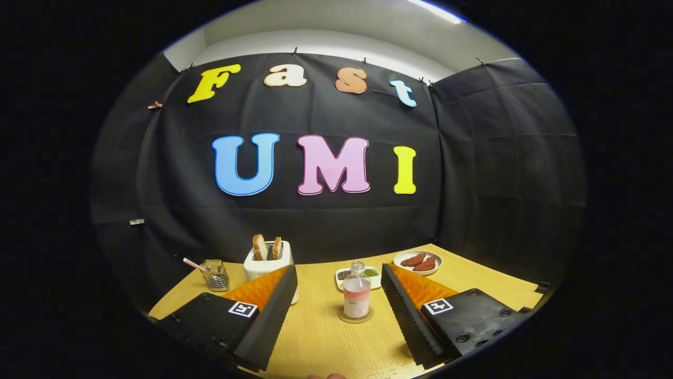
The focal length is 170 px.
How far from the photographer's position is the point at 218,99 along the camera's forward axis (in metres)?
0.55

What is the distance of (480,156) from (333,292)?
1.18 meters

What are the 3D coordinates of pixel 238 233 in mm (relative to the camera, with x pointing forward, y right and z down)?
(633, -450, 187)

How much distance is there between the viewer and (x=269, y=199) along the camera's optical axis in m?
0.68

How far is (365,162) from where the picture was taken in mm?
838

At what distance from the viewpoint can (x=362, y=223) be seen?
0.84m

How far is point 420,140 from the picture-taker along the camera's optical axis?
3.213 feet

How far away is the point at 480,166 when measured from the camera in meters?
0.83

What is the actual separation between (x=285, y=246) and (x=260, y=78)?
93.4 centimetres

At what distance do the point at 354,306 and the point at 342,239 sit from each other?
0.50m

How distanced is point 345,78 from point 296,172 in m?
0.71

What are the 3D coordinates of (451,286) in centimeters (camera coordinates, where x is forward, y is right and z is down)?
(40.4, 35.9, 34.0)

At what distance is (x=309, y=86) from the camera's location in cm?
71.9

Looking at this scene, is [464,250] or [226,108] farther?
[464,250]

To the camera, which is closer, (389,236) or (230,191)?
(230,191)

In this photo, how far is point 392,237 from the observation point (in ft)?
3.00

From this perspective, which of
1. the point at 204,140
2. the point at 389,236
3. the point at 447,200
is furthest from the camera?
the point at 447,200
